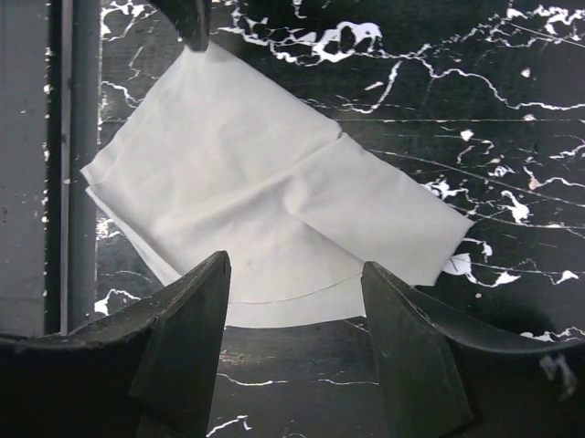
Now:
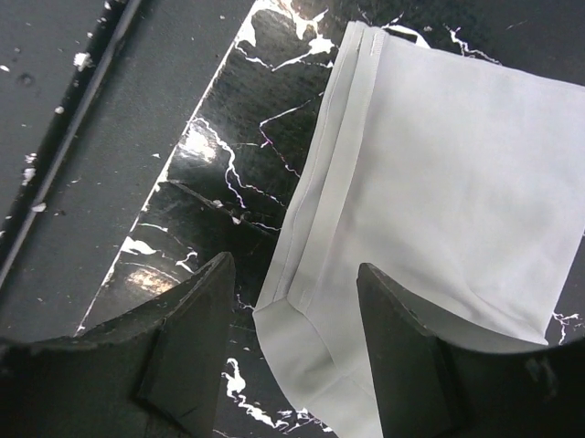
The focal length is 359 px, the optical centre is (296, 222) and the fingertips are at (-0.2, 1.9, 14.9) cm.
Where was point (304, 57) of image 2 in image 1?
[133, 20]
